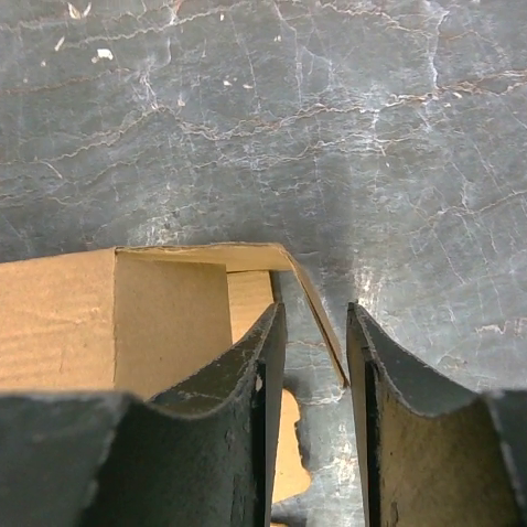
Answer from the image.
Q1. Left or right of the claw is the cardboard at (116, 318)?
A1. Left

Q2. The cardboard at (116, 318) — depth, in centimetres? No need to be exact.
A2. 13 centimetres

